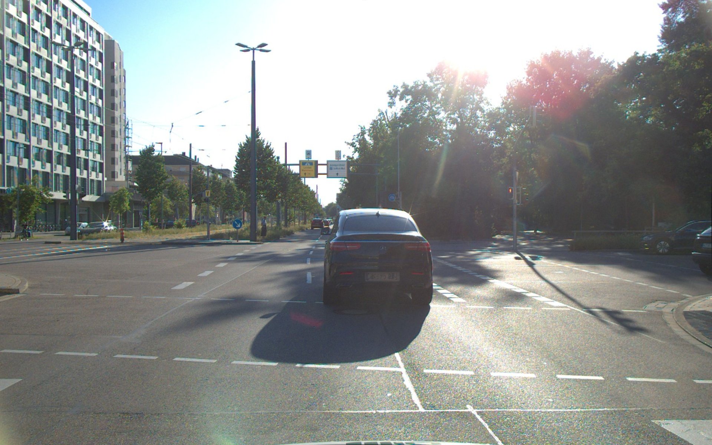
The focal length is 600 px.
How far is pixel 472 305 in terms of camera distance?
36.2ft

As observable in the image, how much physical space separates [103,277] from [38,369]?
31.8 feet

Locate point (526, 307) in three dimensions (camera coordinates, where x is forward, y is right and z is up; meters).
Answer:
(10.72, 2.94, -1.52)

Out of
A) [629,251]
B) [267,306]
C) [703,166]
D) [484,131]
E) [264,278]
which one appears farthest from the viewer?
[484,131]

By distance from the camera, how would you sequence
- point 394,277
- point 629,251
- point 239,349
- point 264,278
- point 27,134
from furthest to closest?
point 27,134 → point 629,251 → point 264,278 → point 394,277 → point 239,349

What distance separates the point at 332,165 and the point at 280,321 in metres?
52.2

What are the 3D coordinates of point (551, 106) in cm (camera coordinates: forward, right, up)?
(6163, 1953, 1096)

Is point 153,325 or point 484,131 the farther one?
point 484,131

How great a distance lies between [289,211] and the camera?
76062mm

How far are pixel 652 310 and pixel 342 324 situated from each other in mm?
5678

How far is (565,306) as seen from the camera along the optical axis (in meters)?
10.9

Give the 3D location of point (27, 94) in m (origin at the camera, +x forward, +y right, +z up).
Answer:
(73.55, -40.99, 14.59)

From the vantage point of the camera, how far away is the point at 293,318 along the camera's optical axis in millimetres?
9401

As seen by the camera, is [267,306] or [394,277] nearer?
[394,277]

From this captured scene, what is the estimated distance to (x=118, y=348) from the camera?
7.02m

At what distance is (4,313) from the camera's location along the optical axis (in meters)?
9.68

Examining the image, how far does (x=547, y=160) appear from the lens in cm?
6219

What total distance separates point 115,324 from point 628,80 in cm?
3449

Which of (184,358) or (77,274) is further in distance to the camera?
(77,274)

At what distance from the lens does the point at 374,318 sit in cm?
948

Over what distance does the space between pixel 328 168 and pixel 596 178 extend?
97.0 feet

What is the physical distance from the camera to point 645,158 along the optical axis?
29844 mm

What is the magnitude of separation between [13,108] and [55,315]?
7202cm
